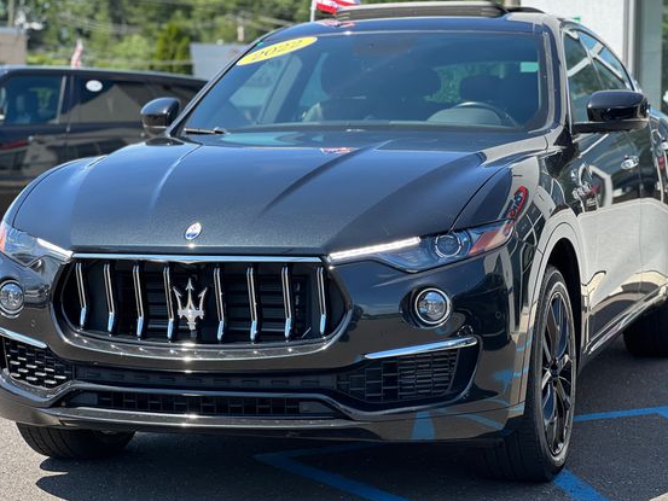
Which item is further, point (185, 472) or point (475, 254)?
point (185, 472)

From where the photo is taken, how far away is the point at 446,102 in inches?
220

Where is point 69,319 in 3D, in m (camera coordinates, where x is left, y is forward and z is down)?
(0.85, 4.40, 0.22)

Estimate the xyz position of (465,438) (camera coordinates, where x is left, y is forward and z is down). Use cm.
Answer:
(-41, 425, 59)

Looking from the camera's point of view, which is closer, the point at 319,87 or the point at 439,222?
the point at 439,222

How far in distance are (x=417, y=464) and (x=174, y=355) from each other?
4.09 feet

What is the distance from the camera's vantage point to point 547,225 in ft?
15.2

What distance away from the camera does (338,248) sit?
414 centimetres

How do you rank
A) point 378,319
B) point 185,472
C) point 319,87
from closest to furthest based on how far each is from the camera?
point 378,319 → point 185,472 → point 319,87

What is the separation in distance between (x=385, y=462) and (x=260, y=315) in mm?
1140

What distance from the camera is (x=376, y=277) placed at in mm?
4120

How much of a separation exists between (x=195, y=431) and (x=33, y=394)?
607mm

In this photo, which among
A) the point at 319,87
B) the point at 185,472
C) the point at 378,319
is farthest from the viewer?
the point at 319,87

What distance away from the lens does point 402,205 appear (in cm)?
430

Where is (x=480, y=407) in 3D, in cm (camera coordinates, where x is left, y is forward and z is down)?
(-45, 422, 49)

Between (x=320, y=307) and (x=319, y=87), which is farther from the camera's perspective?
(x=319, y=87)

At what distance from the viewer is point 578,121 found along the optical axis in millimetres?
5777

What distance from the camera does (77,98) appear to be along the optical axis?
1363 centimetres

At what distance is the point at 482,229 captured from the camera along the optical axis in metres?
4.26

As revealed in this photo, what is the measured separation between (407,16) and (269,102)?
2.78 ft

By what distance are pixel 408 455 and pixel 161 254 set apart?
56.9 inches

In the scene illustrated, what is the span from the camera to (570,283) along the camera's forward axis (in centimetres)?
516

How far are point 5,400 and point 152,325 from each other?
2.20 ft
